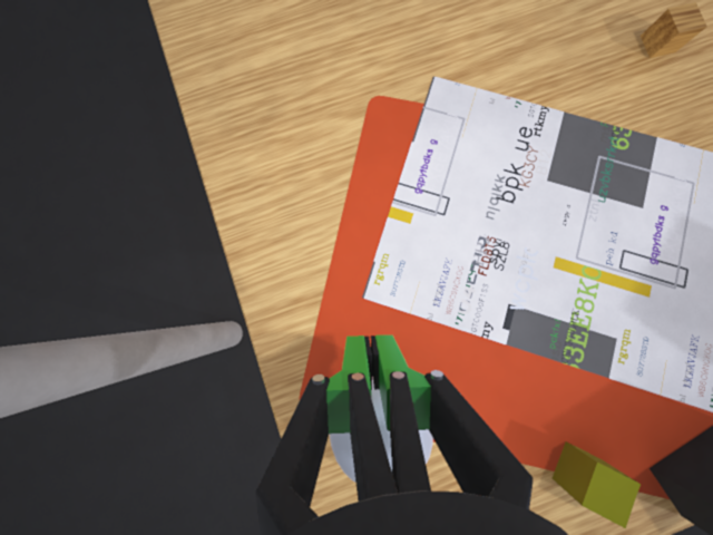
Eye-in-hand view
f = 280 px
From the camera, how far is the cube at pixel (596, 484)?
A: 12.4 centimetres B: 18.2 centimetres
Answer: B
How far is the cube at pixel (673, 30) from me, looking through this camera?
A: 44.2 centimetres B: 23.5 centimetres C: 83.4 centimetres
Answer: B
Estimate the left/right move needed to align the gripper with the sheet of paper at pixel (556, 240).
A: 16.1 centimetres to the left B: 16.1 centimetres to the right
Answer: B
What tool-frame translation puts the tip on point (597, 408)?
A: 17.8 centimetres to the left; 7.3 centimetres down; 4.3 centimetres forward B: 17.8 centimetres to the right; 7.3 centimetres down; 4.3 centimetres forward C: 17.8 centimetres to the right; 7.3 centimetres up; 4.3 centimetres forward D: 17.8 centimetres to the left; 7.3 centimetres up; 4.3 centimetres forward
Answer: B
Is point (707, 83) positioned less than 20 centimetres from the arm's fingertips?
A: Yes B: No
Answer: B
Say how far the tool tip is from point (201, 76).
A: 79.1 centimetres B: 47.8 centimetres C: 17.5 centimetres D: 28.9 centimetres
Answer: D
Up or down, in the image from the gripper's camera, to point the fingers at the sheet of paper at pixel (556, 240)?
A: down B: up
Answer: B
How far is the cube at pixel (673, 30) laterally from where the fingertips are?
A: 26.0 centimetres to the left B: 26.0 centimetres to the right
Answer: B
